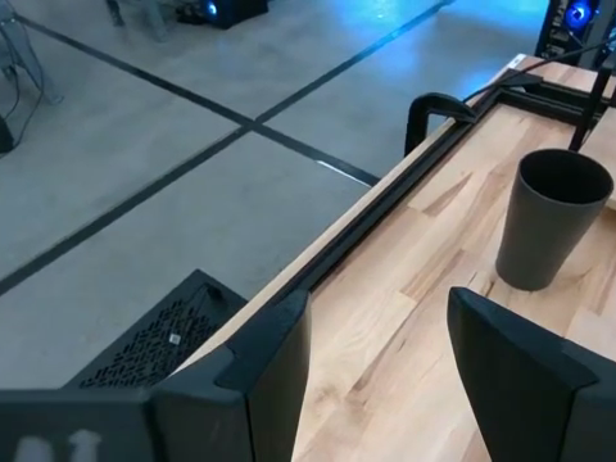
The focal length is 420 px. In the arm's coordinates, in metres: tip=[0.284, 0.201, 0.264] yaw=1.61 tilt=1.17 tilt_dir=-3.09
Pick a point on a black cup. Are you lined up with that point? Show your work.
Black cup: pixel (564, 185)
Where the gripper would land, going straight down: below the picture
Error right in the picture ≈ 0.200 m
Error up in the picture ≈ 0.258 m
Picture right, in the arm's axes = (cos(yaw), sin(yaw)) = (cos(1.61), sin(1.61)) = (-0.039, 0.999)
Picture up, in the arm's axes = (-sin(yaw), cos(yaw)) = (-0.999, -0.039)
Move = error right × picture right + error up × picture up = 0.200 × (-0.039, 0.999) + 0.258 × (-0.999, -0.039) = (-0.266, 0.190) m
Target = tip + move = (0.284, 0.201) + (-0.266, 0.190) = (0.018, 0.391) m
Length of the move = √((-0.266)² + 0.190²) = 0.327 m
Lined up (within 0.02 m)? 0.327 ≥ 0.02, so no
